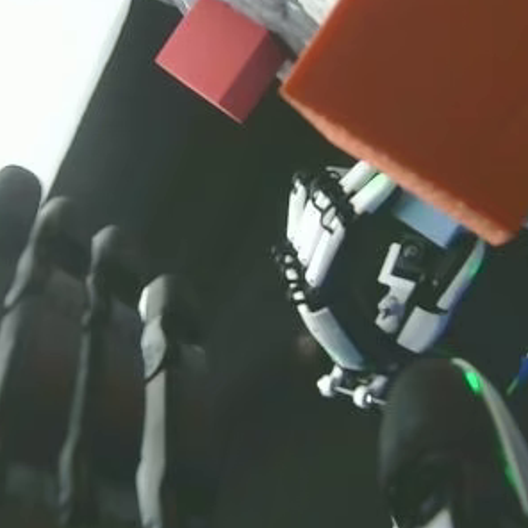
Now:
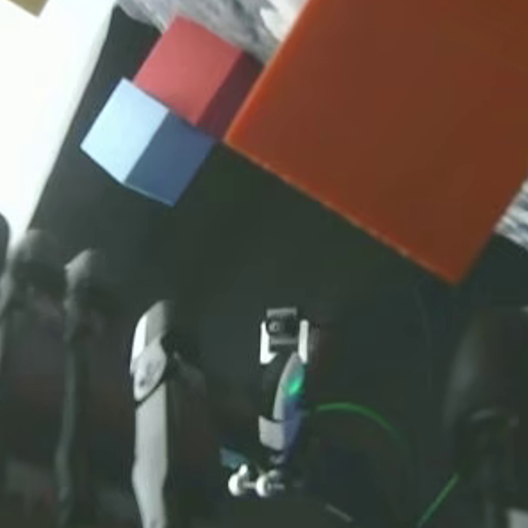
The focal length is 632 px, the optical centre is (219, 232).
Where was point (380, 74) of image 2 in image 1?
[442, 26]
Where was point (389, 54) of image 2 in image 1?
[451, 7]
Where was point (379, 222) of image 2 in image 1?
[436, 173]
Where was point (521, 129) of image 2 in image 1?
out of view
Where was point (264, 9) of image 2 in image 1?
out of view
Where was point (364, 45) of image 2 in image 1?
out of view
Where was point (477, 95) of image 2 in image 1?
out of view
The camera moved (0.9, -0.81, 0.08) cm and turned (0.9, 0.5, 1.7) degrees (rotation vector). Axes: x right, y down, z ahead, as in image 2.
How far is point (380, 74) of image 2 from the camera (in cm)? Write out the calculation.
In image 1: (442, 26)
Lens distortion: too large to triangulate
Depth ≈ 10.7 cm
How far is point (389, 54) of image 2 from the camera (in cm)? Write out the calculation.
In image 1: (451, 7)
Lens distortion: too large to triangulate
Depth ≈ 10.6 cm
